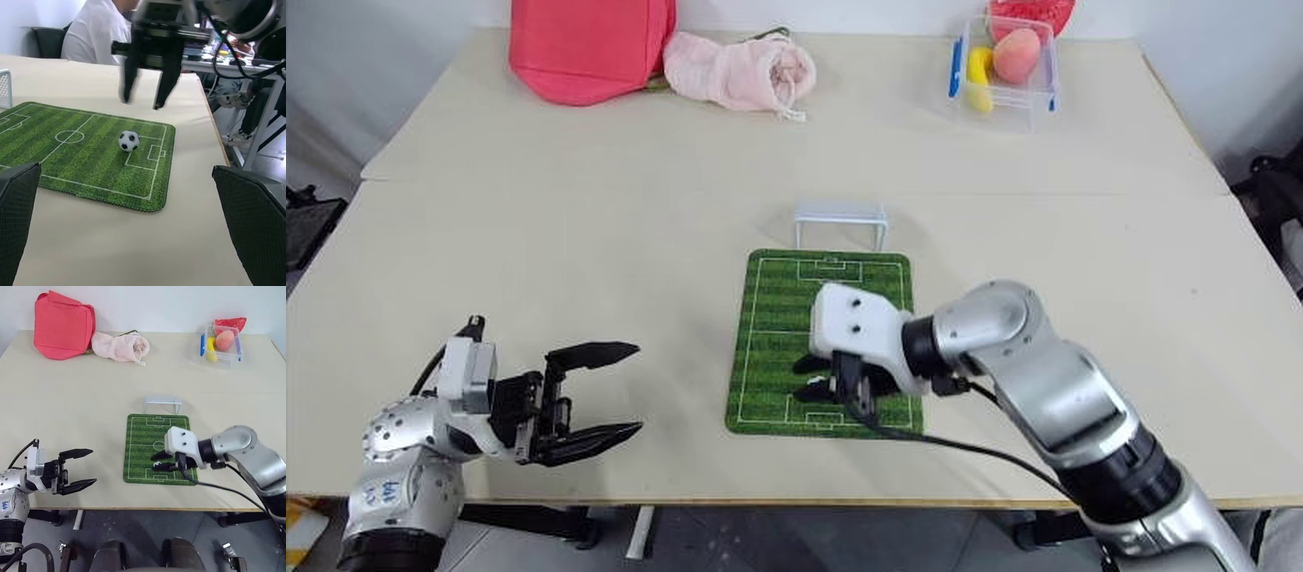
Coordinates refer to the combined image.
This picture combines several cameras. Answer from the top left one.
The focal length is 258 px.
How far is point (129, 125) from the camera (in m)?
0.34
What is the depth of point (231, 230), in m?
0.09
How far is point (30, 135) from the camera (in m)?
0.28
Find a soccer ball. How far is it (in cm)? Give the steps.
Location: (129, 140)
Edge pixels: (118, 141), (139, 141)
Size in the image = 139 − 118 = 21 px
Real size ≈ 2.2 cm
Depth = focal length × real size ÷ size in the image = 258 × 2.2 ÷ 21 = 27.0 cm
